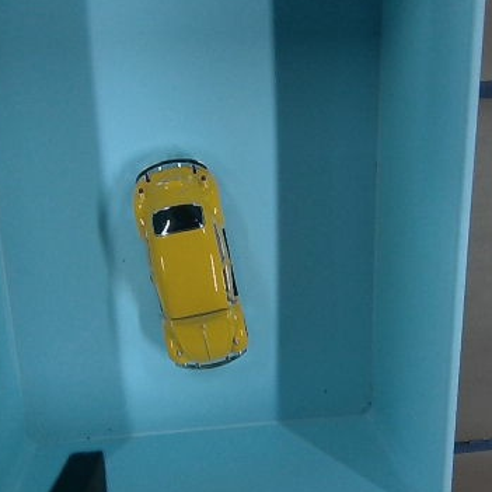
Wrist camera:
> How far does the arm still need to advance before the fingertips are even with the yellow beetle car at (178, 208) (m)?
Roughly 0.187 metres.
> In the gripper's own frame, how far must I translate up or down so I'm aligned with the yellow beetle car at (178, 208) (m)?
Up by 0.048 metres.
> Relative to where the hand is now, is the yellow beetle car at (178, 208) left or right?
Left.
